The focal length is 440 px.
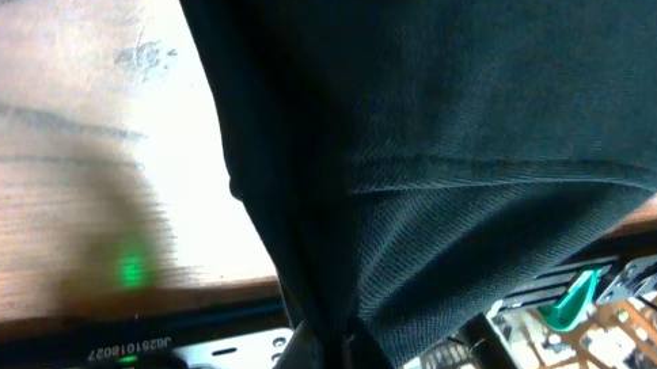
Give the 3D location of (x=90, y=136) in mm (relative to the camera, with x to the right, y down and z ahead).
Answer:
(-105, -21, 195)

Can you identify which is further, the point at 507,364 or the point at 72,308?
the point at 507,364

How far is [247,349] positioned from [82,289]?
0.108m

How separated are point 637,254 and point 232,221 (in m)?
0.359

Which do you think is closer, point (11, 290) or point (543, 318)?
point (11, 290)

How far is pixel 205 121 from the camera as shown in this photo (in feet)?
0.678

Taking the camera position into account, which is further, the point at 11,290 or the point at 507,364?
the point at 507,364

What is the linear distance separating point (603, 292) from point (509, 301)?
9.6 centimetres

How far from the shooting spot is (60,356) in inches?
10.01

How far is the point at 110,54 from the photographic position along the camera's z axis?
0.175 meters

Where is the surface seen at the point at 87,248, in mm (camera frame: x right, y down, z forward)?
(-128, 34, 235)

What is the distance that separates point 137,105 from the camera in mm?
192

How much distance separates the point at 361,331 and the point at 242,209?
17.5 cm

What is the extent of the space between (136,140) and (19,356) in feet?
0.514

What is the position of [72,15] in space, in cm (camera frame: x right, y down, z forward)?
(-9.4, -6.2, 16.3)

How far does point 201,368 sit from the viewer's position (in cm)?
28.8

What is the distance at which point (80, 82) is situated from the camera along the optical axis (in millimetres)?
178

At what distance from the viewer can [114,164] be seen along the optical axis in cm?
20.7

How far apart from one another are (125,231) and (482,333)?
26.1 centimetres

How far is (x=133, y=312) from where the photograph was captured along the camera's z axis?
27.8 centimetres

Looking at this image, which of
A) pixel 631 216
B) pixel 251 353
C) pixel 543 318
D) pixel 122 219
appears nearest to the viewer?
pixel 122 219

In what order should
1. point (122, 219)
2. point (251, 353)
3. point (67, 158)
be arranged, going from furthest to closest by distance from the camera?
point (251, 353) > point (122, 219) > point (67, 158)

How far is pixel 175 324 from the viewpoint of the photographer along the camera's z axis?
281 millimetres
